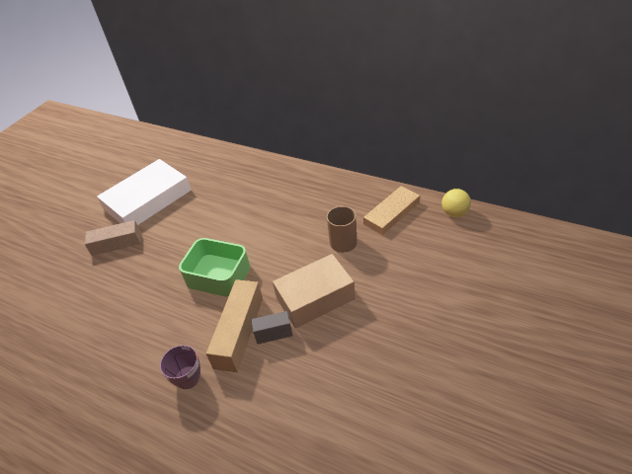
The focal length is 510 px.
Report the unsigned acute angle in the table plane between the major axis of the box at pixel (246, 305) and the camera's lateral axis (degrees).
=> 78°
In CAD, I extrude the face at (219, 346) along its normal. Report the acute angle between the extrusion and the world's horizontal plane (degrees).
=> 90°
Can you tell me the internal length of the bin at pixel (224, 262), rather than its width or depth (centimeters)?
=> 10 cm
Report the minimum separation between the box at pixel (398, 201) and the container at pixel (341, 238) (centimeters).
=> 4 cm
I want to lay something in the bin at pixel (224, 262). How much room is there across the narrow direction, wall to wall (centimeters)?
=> 8 cm
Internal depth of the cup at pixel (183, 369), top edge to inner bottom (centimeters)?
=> 5 cm
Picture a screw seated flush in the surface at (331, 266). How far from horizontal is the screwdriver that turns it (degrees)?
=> 90°
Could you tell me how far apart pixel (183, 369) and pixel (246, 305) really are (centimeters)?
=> 15 cm
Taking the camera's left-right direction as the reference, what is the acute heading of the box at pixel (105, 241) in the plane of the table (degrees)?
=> 14°
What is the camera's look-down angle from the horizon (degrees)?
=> 46°
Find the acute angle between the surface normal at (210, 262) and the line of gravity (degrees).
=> 0°
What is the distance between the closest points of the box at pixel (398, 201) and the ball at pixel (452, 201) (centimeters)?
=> 5 cm
